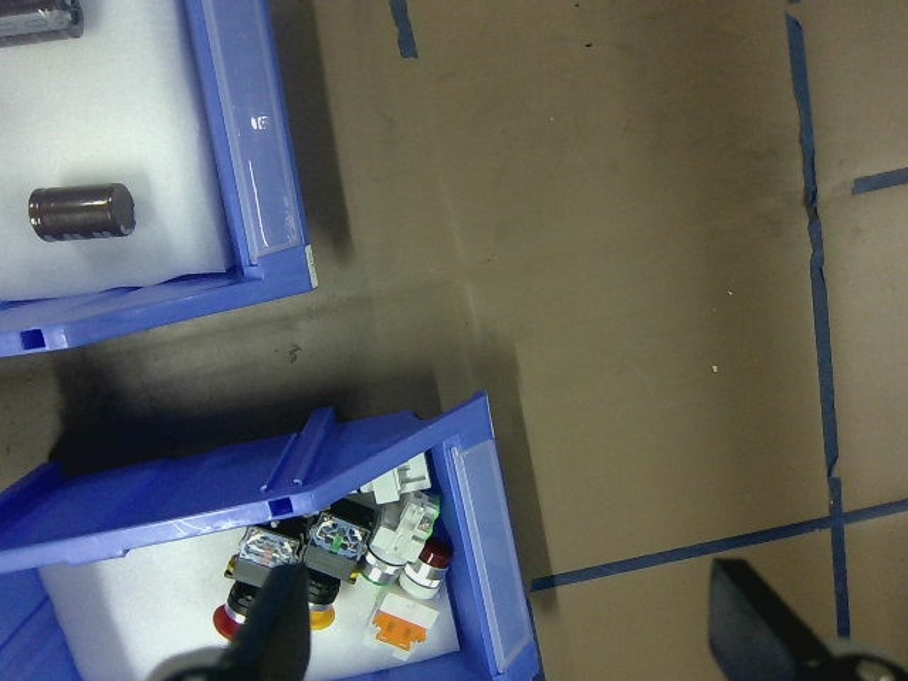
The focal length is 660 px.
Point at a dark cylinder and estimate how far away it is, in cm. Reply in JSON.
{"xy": [95, 212], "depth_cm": 35.8}
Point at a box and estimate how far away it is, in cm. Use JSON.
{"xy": [61, 518], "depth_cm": 35.1}
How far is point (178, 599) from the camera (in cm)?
44.2
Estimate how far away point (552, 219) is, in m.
0.426
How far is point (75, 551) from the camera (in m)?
0.314
